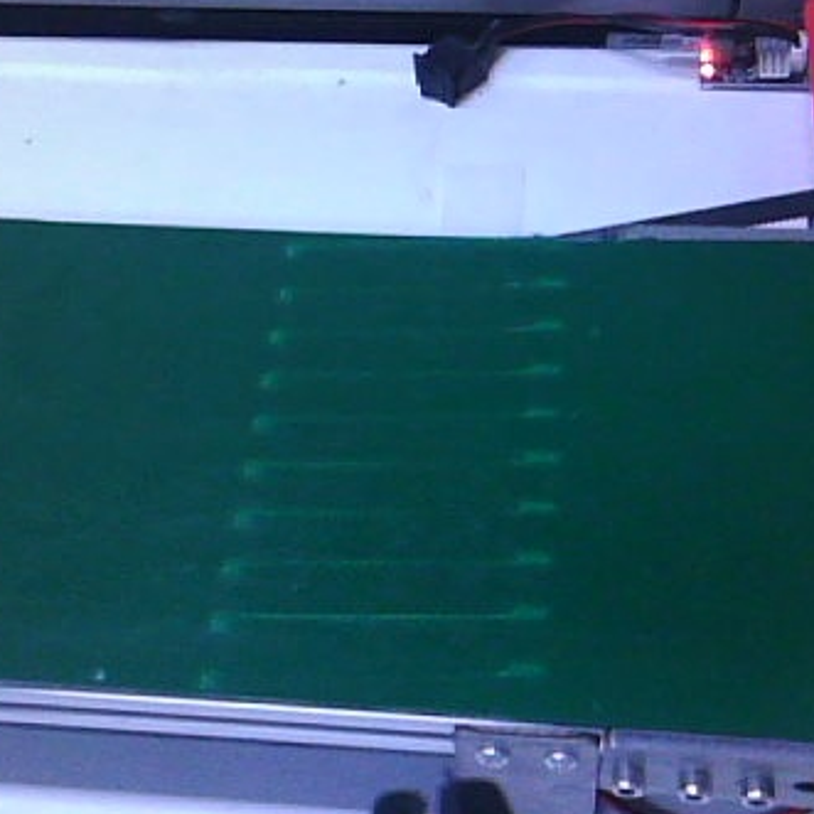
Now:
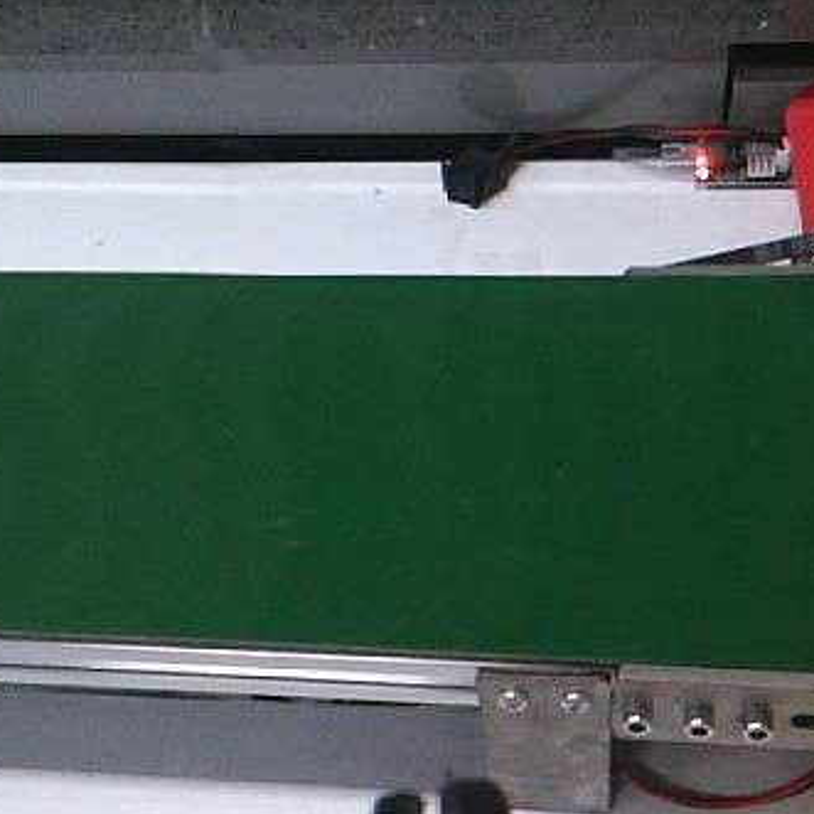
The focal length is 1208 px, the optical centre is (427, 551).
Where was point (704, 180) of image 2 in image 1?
[709, 79]
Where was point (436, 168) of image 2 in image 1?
[408, 56]
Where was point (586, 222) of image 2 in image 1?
[576, 128]
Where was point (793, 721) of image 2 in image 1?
[795, 786]
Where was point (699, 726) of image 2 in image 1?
[695, 793]
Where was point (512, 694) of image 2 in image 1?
[492, 752]
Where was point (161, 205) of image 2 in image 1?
[97, 94]
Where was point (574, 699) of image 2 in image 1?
[559, 758]
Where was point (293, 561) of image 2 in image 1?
[252, 593]
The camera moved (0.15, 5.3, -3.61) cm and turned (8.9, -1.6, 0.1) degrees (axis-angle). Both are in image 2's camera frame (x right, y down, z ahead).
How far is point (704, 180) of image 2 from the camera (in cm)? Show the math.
Same point in image 1: (709, 79)
Lens distortion: small
Without the rotation = (709, 79) rotated by (-8.9, 1.6, -0.1) degrees = (730, 282)
Parallax in y = 282 - 180 = 102 px
Pixels from centre = 282 - 551 = -269 px
Depth = (focal length * move down - pixels from centre * move ahead) / parallax = (1208 * 5.3 - (-269) * (-3.61)) / 102 = (6402.4 - 971.09) / 102 = 5431.31 / 102 = 53.2 cm
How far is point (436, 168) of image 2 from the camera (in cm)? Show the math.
Same point in image 1: (408, 56)
Lens distortion: small
Without the rotation = (408, 56) rotated by (-8.9, 1.6, -0.1) degrees = (441, 264)
Parallax in y = 264 - 168 = 96 px
Pixels from centre = 264 - 551 = -287 px
Depth = (focal length * move down - pixels from centre * move ahead) / parallax = (1208 * 5.3 - (-287) * (-3.61)) / 96 = (6402.4 - 1036.07) / 96 = 5366.33 / 96 = 55.9 cm
